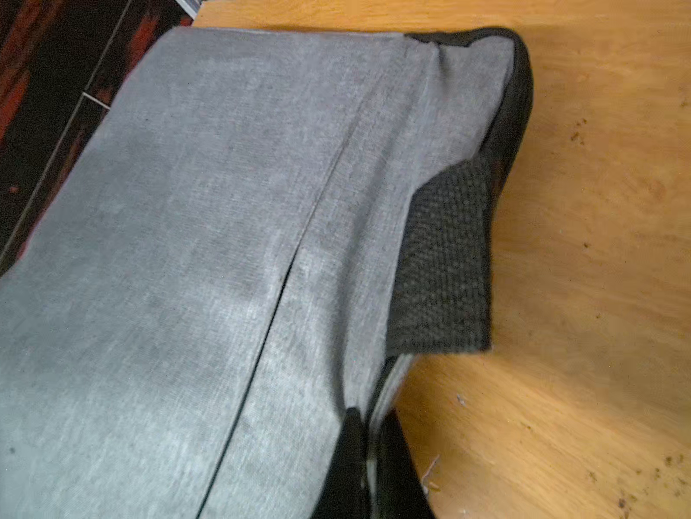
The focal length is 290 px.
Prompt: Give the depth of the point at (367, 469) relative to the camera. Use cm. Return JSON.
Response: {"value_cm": 8.0}

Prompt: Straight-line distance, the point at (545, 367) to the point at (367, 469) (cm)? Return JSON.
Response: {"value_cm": 10.2}

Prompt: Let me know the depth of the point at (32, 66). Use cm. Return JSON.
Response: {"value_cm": 35.8}

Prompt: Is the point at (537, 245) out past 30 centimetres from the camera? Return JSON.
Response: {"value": false}

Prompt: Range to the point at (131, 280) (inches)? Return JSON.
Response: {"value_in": 5.9}

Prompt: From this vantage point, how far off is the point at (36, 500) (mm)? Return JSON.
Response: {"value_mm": 133}

